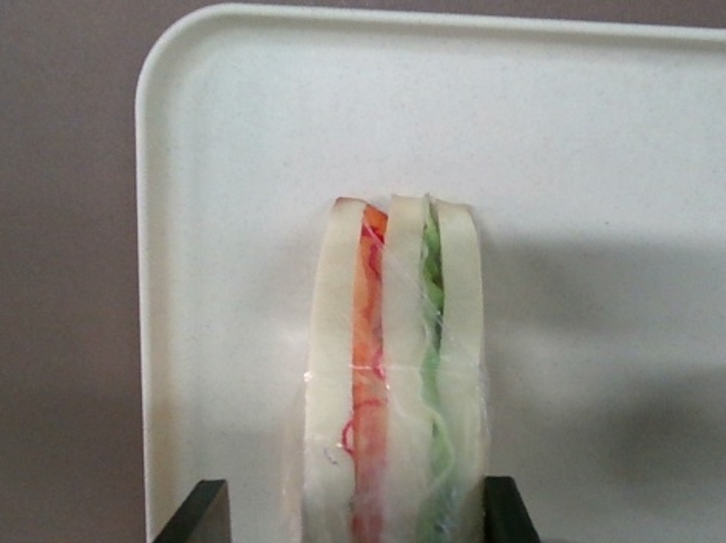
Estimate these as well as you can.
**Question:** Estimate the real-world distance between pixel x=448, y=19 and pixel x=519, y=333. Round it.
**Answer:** 0.11 m.

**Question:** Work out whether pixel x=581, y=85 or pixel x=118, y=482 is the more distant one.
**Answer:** Pixel x=118, y=482.

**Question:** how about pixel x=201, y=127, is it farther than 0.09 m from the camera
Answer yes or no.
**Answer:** Yes.

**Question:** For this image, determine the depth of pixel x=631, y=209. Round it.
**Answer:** 0.19 m.

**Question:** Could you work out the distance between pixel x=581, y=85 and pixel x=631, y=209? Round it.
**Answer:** 0.04 m.

